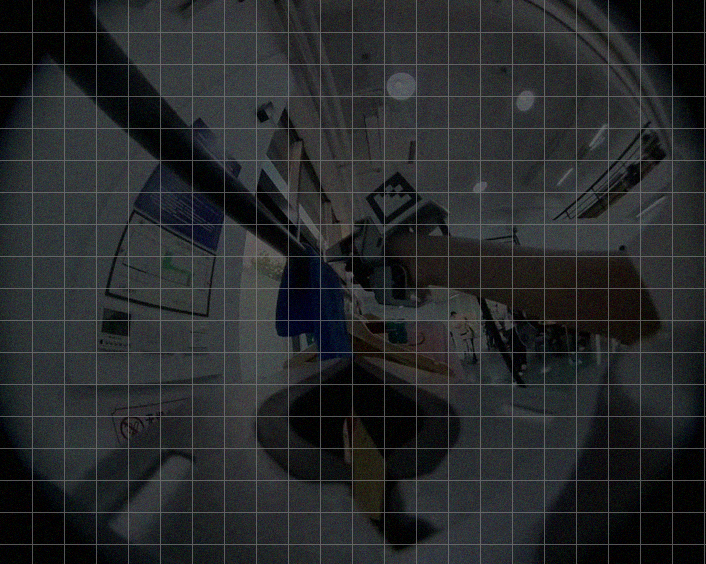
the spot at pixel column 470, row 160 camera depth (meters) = 3.48
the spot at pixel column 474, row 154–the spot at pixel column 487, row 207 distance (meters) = 2.29
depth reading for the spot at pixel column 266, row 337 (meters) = 1.13
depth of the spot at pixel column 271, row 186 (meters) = 1.31
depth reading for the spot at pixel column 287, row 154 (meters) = 2.16
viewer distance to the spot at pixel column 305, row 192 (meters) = 2.71
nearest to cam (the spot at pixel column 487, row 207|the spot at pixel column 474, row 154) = spot at pixel column 474, row 154
